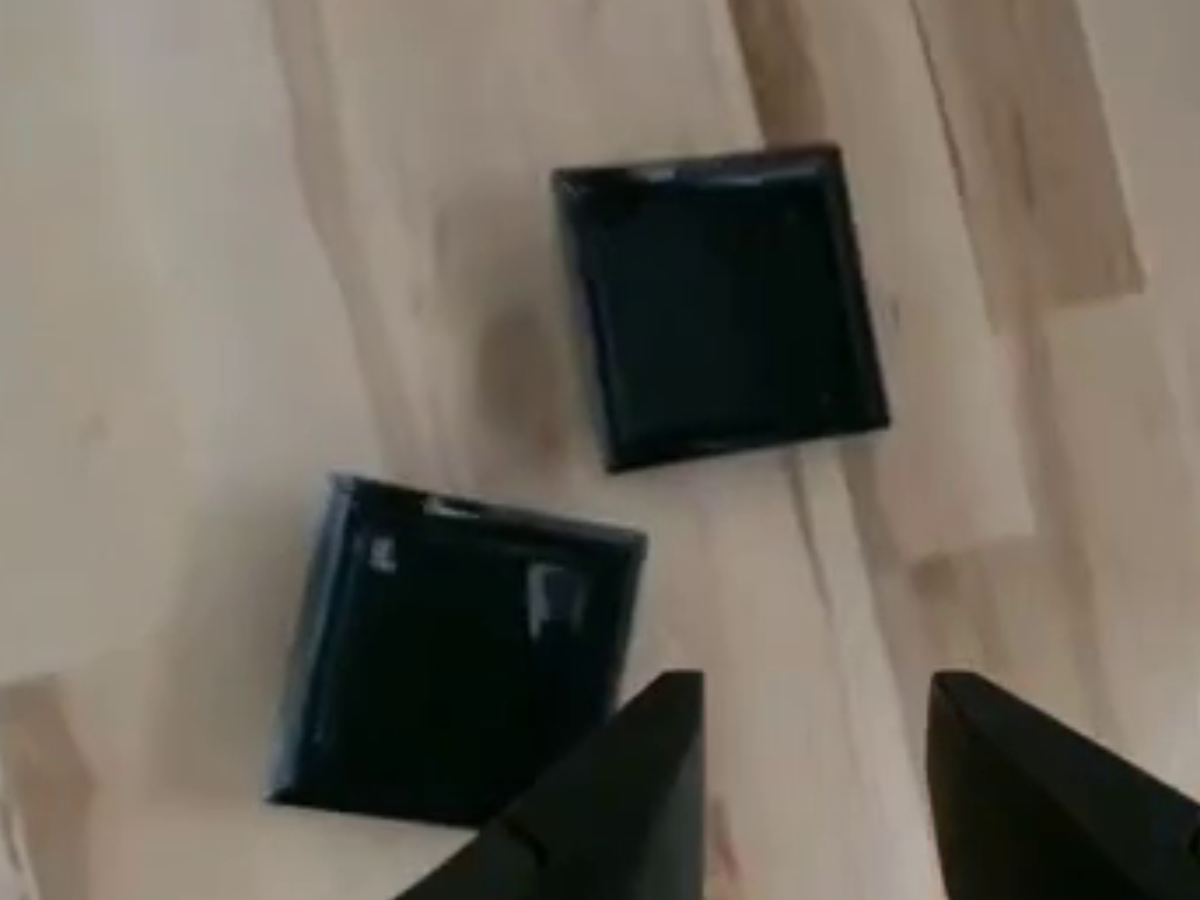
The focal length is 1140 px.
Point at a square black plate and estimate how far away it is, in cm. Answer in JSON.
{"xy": [708, 239], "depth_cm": 24.5}
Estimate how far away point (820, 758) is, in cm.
25.6
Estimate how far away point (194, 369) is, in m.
0.228
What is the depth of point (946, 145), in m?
0.273
